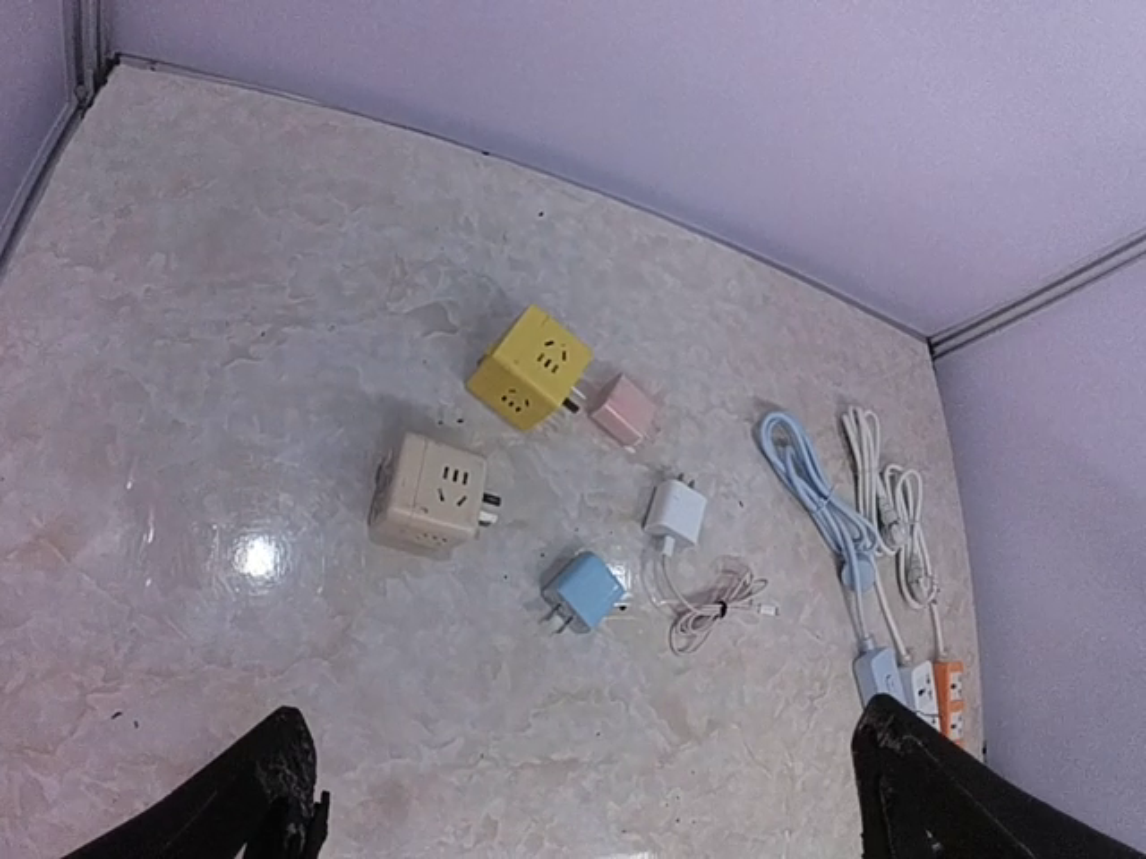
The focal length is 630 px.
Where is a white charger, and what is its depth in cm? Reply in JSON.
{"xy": [675, 514], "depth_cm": 49.3}
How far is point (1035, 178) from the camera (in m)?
0.565
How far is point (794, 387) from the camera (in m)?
0.666
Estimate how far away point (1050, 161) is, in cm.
53.8
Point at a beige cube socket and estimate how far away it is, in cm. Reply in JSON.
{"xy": [430, 493], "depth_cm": 36.6}
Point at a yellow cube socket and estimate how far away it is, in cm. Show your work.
Pixel: (530, 365)
Edges: (497, 413), (565, 328)
Apparent span = sqrt((565 - 497)**2 + (413 - 328)**2) = 109 px
True span ~ 7.9 cm
Depth = focal length * true span / apparent span = 630 * 7.9 / 109 = 45.7 cm
